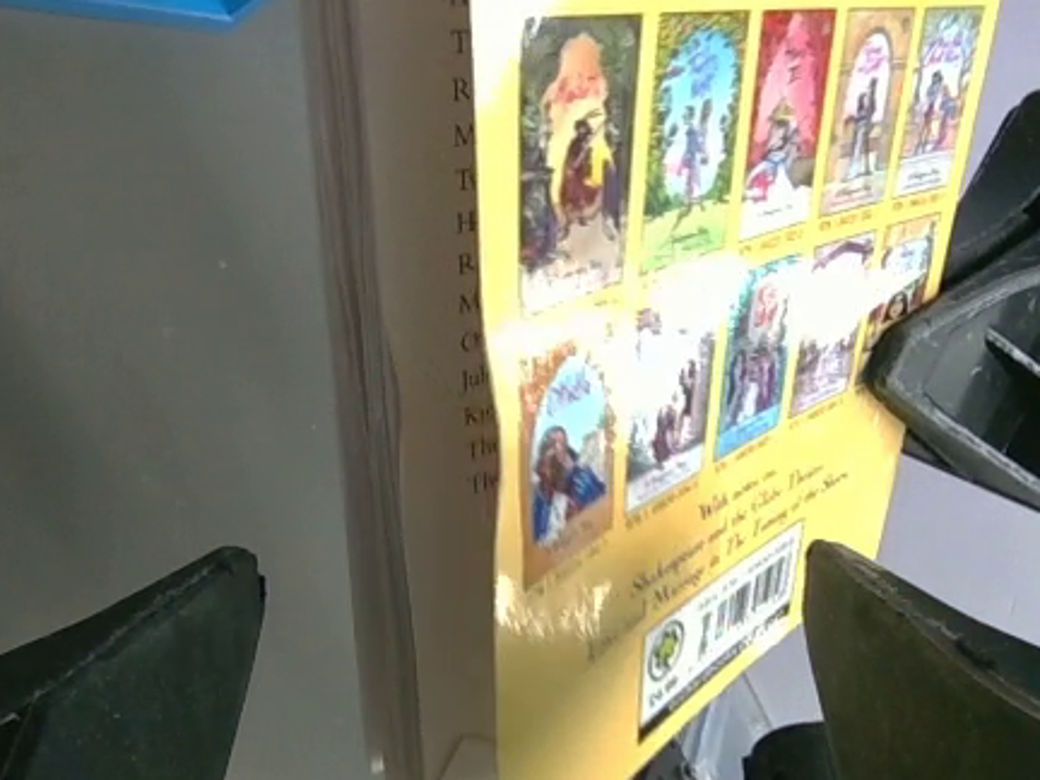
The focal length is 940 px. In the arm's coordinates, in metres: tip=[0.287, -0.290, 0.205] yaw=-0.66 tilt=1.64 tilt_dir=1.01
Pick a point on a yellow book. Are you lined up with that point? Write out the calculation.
Yellow book: at (730, 58)
Where the gripper would land if lowered vertically: (526, 565)
Error right in the image ~ -0.041 m (measured in the arm's xy plane; from this camera angle, the point appears right of the landing spot)
Error up in the image ~ 0.027 m
Image right, in the arm's axes = (cos(yaw), sin(yaw)) = (cos(-0.66), sin(-0.66)) = (0.790, -0.613)
Image up, in the arm's axes = (-sin(yaw), cos(yaw)) = (0.613, 0.790)
Move = error right * image right + error up * image up = -0.041 * (0.790, -0.613) + 0.027 * (0.613, 0.790) = (-0.016, 0.046) m
New position = tip + move = (0.287, -0.290) + (-0.016, 0.046) = (0.271, -0.244) m
Length of the move = sqrt((-0.016)**2 + 0.046**2) = 0.049 m
Lined up (within 0.02 m)? 0.049 >= 0.02, so no
